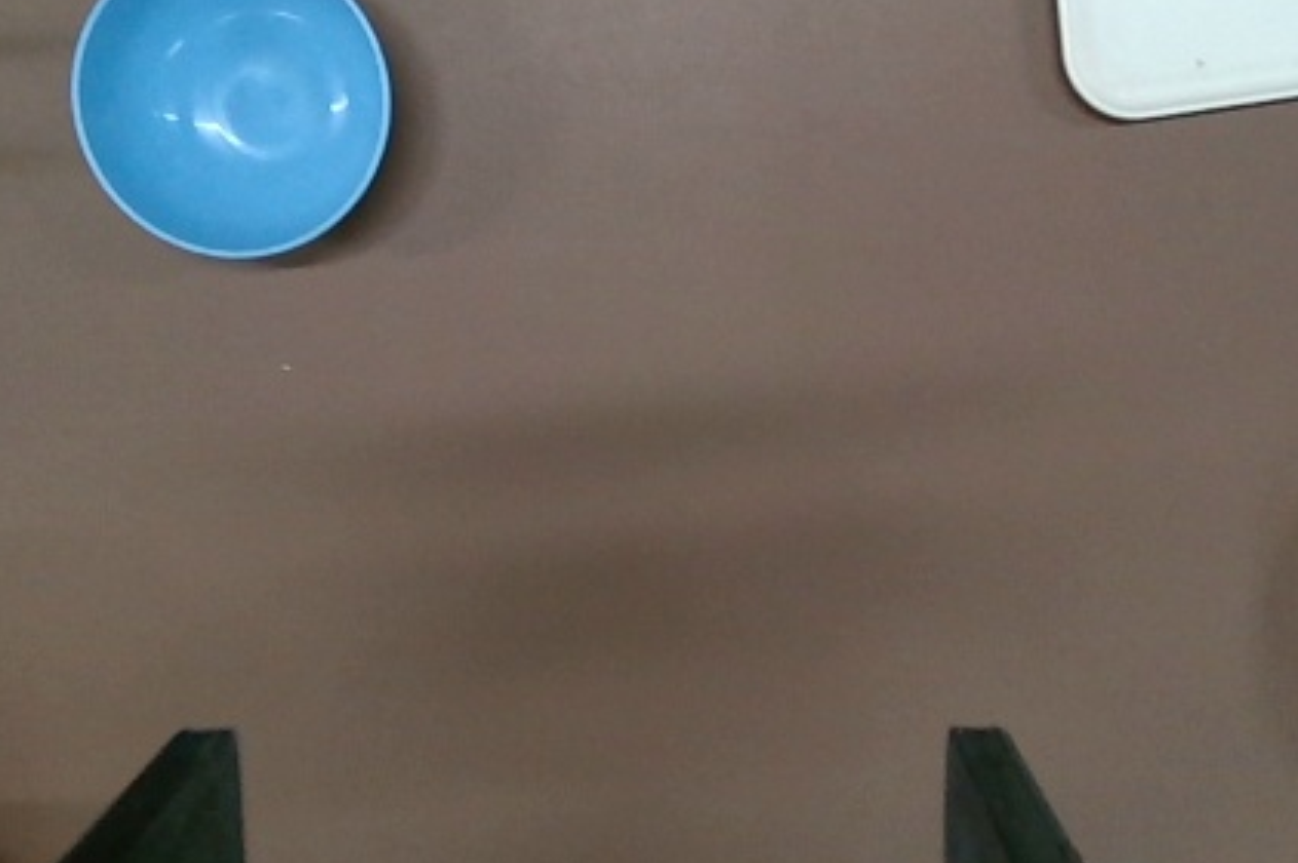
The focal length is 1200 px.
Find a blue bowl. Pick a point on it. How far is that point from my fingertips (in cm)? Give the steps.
Where the fingertips would meet: at (597, 755), depth ≈ 16.4 cm
Blue bowl: at (226, 66), depth ≈ 54.6 cm
Forward = object depth − fingertip depth = 54.6 − 16.4 = 38.2 cm
Right of the fingertips ≈ -19.4 cm
Down from the fingertips ≈ -17.1 cm
Straight-line distance = √(forward² + right² + down²) = √(38.2² + (-19.4)² + (-17.1)²) = 46.1 cm
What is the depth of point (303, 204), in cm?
54.7
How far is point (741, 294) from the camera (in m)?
0.57
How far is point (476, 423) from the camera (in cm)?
57.6
